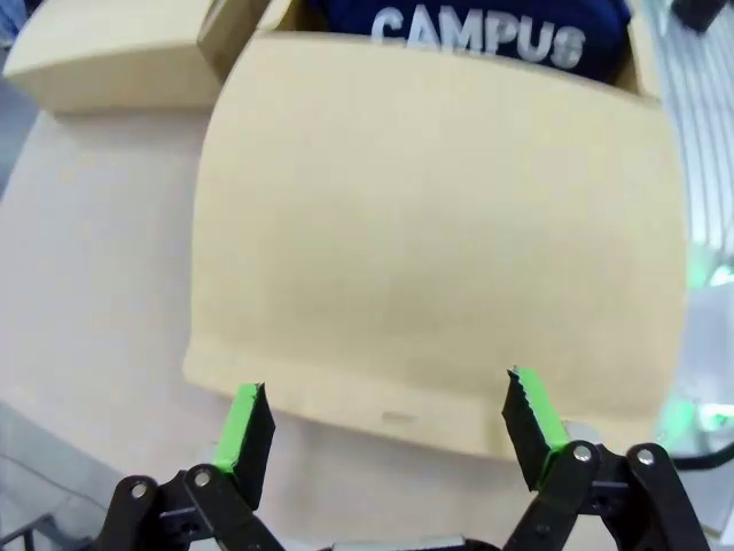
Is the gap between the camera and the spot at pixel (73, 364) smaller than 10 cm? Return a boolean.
False

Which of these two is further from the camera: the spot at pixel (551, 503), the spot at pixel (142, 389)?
The spot at pixel (142, 389).

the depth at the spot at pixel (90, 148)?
30.3 cm.

